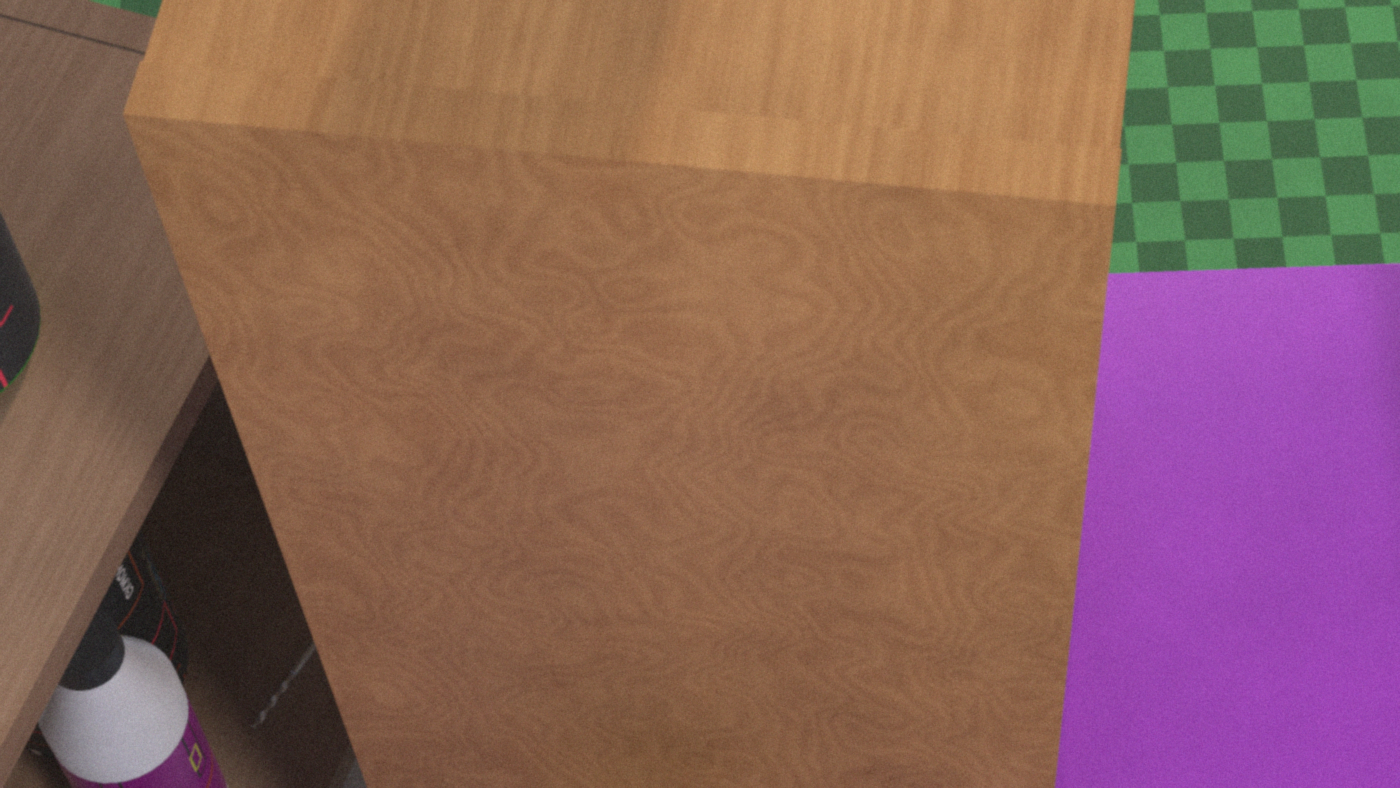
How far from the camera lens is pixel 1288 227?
2.531 m

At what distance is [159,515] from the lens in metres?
1.325

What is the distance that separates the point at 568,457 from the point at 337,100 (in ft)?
0.475

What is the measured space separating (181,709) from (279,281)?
0.443 meters

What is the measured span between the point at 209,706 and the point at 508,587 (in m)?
0.440

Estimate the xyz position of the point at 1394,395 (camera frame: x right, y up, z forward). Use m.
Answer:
(0.315, -0.001, 1.340)

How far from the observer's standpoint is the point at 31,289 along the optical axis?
39.43 inches

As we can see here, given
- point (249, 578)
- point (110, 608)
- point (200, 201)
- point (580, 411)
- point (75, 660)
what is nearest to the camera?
point (200, 201)

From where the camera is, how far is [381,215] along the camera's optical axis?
712mm

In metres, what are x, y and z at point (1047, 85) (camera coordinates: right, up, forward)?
(0.080, 0.071, 0.683)

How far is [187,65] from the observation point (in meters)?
0.700

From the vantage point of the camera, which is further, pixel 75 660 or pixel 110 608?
pixel 110 608

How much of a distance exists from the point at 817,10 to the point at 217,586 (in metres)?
0.674

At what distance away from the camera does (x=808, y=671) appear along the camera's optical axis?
2.898ft

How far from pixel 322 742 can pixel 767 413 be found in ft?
1.798

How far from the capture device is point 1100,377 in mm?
1355

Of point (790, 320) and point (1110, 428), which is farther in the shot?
point (1110, 428)

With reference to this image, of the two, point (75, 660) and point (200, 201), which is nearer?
point (200, 201)

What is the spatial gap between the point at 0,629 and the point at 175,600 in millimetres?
350

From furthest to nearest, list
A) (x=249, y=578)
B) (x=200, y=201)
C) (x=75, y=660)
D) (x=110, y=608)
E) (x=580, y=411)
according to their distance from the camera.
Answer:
(x=249, y=578) → (x=110, y=608) → (x=75, y=660) → (x=580, y=411) → (x=200, y=201)

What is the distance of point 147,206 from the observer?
1.038 metres

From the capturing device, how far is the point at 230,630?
4.237ft

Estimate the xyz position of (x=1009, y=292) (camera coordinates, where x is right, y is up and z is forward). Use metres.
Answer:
(0.073, 0.024, 0.698)
